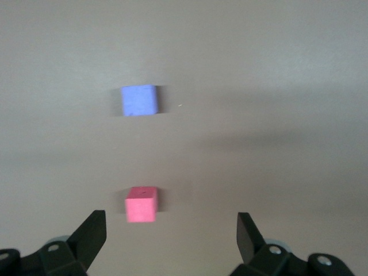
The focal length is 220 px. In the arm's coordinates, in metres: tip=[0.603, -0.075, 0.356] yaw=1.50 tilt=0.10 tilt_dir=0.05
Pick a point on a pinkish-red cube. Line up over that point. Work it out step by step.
Pinkish-red cube: at (142, 205)
Going straight down, the gripper lands at: (179, 138)
Offset right in the image ~ -0.085 m
Offset up in the image ~ -0.140 m
Image right, in the arm's axes = (cos(yaw), sin(yaw)) = (cos(1.50), sin(1.50)) = (0.071, 0.997)
Image up, in the arm's axes = (-sin(yaw), cos(yaw)) = (-0.997, 0.071)
Move = offset right * image right + offset up * image up = -0.085 * (0.071, 0.997) + (-0.140) * (-0.997, 0.071) = (0.134, -0.095) m
Target = tip + move = (0.603, -0.075) + (0.134, -0.095) = (0.737, -0.170) m
Distance to move = sqrt(0.134**2 + (-0.095)**2) = 0.164 m
Lined up before the move (within 0.02 m)? 0.164 >= 0.02, so no
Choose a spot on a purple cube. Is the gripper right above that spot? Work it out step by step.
Purple cube: at (139, 100)
Going straight down, the gripper lands at: (179, 138)
Offset right in the image ~ -0.077 m
Offset up in the image ~ 0.088 m
Image right, in the arm's axes = (cos(yaw), sin(yaw)) = (cos(1.50), sin(1.50)) = (0.071, 0.997)
Image up, in the arm's axes = (-sin(yaw), cos(yaw)) = (-0.997, 0.071)
Move = offset right * image right + offset up * image up = -0.077 * (0.071, 0.997) + 0.088 * (-0.997, 0.071) = (-0.093, -0.071) m
Target = tip + move = (0.603, -0.075) + (-0.093, -0.071) = (0.510, -0.146) m
Distance to move = sqrt((-0.093)**2 + (-0.071)**2) = 0.117 m
Lined up (within 0.02 m)? 0.117 >= 0.02, so no
